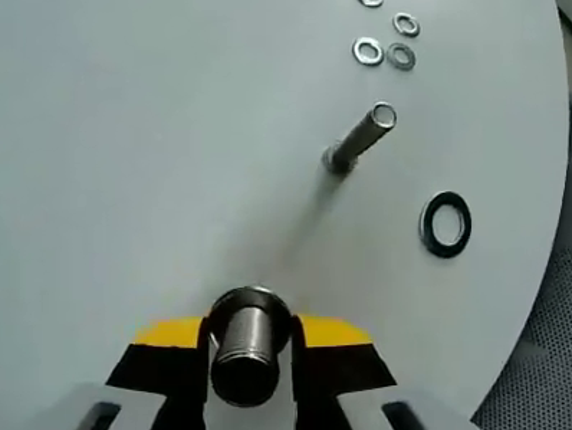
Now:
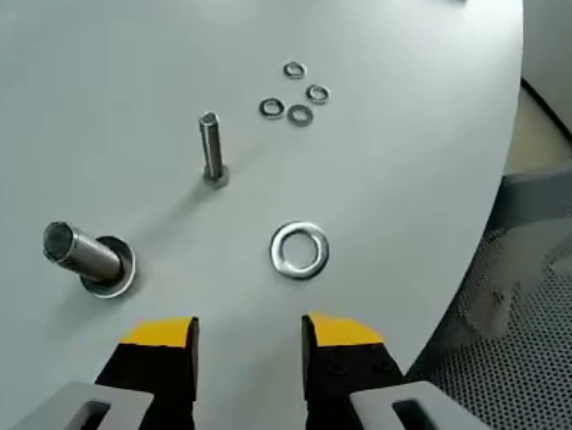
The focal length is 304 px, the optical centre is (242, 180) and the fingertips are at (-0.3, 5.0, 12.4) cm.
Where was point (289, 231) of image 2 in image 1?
[435, 205]
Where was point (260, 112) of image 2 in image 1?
[356, 61]
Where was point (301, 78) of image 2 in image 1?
[379, 7]
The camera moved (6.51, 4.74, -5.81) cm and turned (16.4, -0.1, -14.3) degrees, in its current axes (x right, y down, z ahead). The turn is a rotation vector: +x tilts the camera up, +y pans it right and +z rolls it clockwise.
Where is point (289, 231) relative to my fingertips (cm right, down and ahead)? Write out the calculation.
Match in image 1: (435, 205)
Lens distortion: too large to triangulate
Depth ≈ 18.9 cm
Right of the camera = (x − centre x) × depth ÷ focal length = (289 − 242) × 18.9 ÷ 304 = 2.9 cm
Down from the camera = (y − centre y) × depth ÷ focal length = (231 − 180) × 18.9 ÷ 304 = 3.2 cm
From the fingertips = (right, down, depth) − fingertips = (2.9, 3.2, 18.9) − (-0.3, 5.0, 12.4) = (3.2, -1.8, 6.5) cm
If I closed now, would that point be between the fingertips? no
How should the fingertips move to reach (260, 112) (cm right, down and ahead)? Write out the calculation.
Match in image 1: (356, 61)
Lens distortion: too large to triangulate
Depth ≈ 23.1 cm
Right of the camera = (x − centre x) × depth ÷ focal length = (260 − 242) × 23.1 ÷ 304 = 1.4 cm
Down from the camera = (y − centre y) × depth ÷ focal length = (112 − 180) × 23.1 ÷ 304 = -5.2 cm
From the fingertips = (right, down, depth) − fingertips = (1.4, -5.2, 23.1) − (-0.3, 5.0, 12.4) = (1.7, -10.2, 10.7) cm
If I closed now, would that point be between the fingertips? no
